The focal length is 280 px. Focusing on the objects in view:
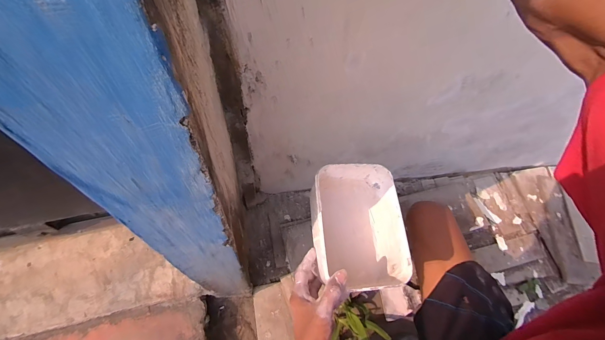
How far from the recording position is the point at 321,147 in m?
0.68

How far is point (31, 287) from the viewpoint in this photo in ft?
2.00

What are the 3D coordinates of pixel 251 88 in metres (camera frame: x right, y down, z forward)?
(-0.087, -0.139, 0.474)

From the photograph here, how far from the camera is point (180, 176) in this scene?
0.22m

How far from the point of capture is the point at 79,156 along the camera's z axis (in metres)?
0.18

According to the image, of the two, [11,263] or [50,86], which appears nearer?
[50,86]

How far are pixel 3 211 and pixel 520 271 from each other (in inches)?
51.93

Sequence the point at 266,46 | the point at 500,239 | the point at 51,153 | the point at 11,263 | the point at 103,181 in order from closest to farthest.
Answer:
the point at 51,153
the point at 103,181
the point at 266,46
the point at 11,263
the point at 500,239

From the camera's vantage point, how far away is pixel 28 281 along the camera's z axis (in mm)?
615

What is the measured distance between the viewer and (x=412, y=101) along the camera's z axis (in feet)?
1.88

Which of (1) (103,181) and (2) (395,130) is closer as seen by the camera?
(1) (103,181)

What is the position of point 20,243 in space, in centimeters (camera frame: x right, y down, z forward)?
(-65.5, 17.2, 64.7)

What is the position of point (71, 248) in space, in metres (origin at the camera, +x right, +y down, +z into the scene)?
(-0.545, 0.186, 0.656)

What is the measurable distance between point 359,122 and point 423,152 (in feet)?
0.90

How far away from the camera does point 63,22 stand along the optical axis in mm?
113

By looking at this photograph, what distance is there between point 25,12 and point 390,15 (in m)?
0.42

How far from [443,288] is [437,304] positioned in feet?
0.11

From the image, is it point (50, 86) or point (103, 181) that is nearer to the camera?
point (50, 86)

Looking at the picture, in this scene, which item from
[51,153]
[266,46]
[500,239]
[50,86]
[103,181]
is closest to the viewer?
[50,86]

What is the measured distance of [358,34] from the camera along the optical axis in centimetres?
42.5

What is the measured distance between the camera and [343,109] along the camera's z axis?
0.56 m

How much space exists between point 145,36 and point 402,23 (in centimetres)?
41.4

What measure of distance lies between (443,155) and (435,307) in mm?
422
